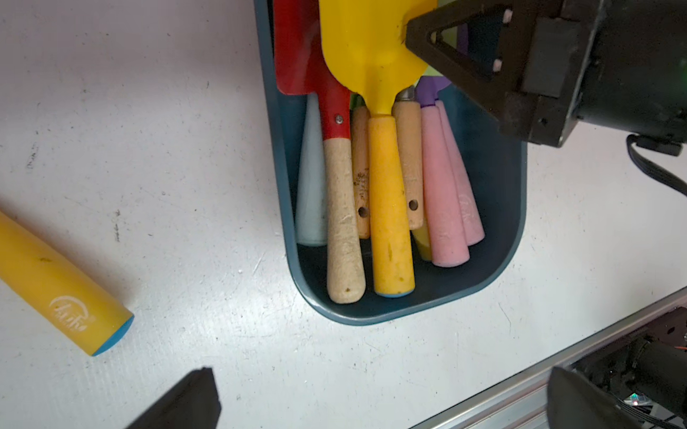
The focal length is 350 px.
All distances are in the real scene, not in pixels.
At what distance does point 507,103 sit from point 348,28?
10.2 cm

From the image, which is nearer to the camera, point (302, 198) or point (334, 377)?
point (302, 198)

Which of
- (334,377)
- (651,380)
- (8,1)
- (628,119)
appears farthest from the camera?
(651,380)

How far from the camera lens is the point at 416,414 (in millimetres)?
319

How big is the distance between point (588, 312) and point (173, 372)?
1.303ft

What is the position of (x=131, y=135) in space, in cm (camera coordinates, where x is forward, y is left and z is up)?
(21.6, 12.2, 4.4)

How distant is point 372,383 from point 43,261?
0.231 metres

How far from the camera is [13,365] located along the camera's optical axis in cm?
22.3

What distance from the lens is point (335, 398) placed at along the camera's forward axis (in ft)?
0.953

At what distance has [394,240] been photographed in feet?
0.665

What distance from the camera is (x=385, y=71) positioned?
0.208 meters

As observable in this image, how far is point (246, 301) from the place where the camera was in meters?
0.255

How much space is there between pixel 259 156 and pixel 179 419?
173mm

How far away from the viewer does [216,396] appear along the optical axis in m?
0.106

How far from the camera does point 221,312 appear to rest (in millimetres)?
251

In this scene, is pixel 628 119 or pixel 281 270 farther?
pixel 281 270

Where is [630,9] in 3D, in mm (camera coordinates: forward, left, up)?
(126, -115, 77)

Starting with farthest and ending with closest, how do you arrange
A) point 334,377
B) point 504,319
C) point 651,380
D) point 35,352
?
point 651,380, point 504,319, point 334,377, point 35,352

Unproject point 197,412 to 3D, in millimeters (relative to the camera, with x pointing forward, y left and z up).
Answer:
(94, 35, -45)

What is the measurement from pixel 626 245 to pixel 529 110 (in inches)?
13.34

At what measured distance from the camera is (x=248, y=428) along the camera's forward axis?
273 millimetres

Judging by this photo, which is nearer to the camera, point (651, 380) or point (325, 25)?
point (325, 25)

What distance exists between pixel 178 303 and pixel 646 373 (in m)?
0.474
